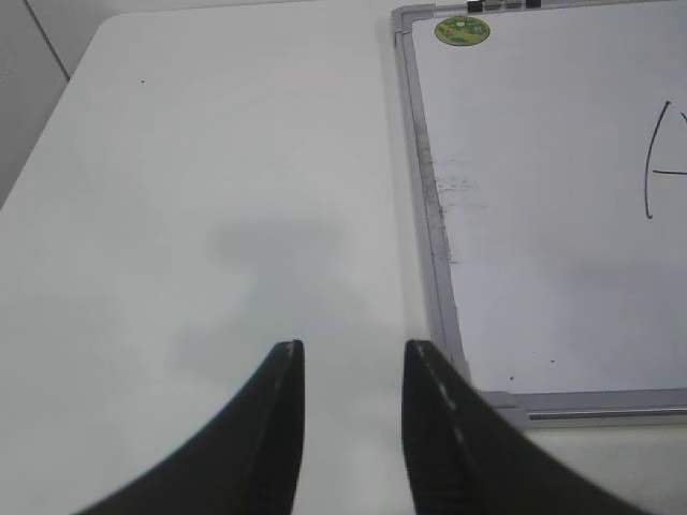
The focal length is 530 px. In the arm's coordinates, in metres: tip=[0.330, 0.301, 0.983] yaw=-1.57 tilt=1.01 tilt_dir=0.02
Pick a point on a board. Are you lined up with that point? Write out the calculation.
Board: pixel (558, 267)
Spot straight below the gripper: below the image
Gap right in the image ~ 0.135 m
Gap up in the image ~ 0.152 m
Image right, in the arm's axes = (cos(yaw), sin(yaw)) = (cos(-1.57), sin(-1.57)) = (0.001, -1.000)
Image up, in the arm's axes = (-sin(yaw), cos(yaw)) = (1.000, 0.001)
Move = gap right * image right + gap up * image up = 0.135 * (0.001, -1.000) + 0.152 * (1.000, 0.001) = (0.152, -0.135) m
New position = tip + move = (0.330, 0.301) + (0.152, -0.135) = (0.482, 0.166) m
Distance to move = sqrt(0.152**2 + (-0.135)**2) = 0.203 m
Lined up (within 0.02 m)? 0.203 >= 0.02, so no
